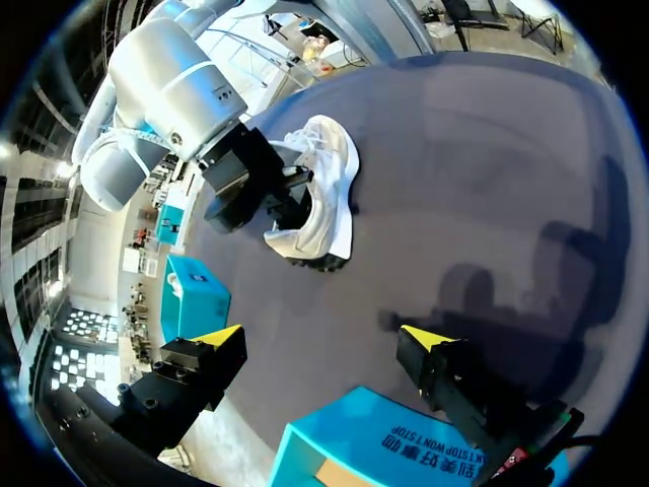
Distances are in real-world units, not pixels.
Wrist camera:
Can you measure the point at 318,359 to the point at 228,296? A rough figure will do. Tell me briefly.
I'd say 33 cm.
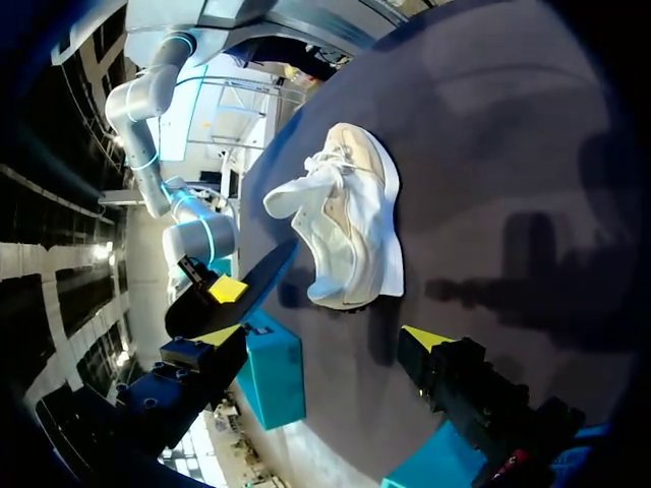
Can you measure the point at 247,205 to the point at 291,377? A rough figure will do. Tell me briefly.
I'd say 75 cm.
